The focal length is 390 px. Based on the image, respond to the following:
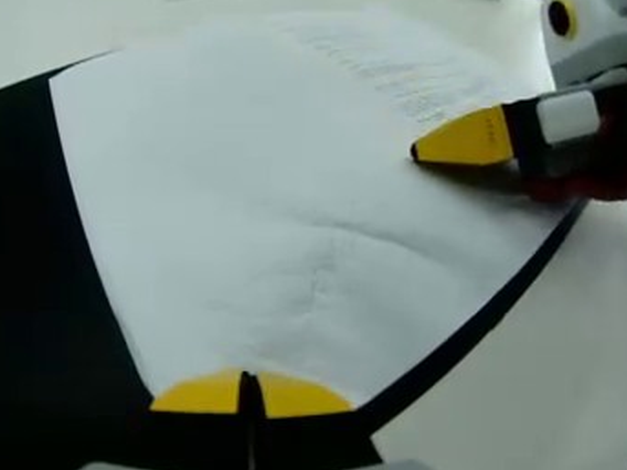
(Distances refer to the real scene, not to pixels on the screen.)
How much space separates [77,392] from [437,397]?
13.0 cm

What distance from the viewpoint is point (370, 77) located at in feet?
0.86

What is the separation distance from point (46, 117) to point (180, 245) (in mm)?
148

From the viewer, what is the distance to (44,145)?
0.18 meters

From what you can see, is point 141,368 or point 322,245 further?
point 322,245

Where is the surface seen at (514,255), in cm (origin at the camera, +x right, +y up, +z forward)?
(10.0, -1.2, 17.2)

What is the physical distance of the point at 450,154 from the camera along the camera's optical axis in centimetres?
18.1

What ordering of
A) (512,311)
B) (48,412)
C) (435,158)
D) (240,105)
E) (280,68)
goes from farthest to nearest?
(280,68) → (240,105) → (435,158) → (512,311) → (48,412)

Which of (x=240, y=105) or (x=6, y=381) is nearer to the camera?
(x=6, y=381)

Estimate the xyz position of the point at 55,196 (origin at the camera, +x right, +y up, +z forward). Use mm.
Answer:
(-127, 17, 160)

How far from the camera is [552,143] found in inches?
6.23

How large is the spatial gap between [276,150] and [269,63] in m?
0.10

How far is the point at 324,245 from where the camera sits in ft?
0.53

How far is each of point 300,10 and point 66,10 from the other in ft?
0.95

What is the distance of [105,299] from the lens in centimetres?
13.3

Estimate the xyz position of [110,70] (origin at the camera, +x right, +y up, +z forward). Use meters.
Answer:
(-0.149, 0.123, 0.240)

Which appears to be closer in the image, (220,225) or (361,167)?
(220,225)

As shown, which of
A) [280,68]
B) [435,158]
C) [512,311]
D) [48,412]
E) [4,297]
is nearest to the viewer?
[48,412]

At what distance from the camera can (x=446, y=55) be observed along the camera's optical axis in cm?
32.1

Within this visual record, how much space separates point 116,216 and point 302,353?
0.333ft

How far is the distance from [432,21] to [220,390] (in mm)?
490

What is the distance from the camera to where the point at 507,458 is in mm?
118

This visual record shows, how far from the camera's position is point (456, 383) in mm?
137
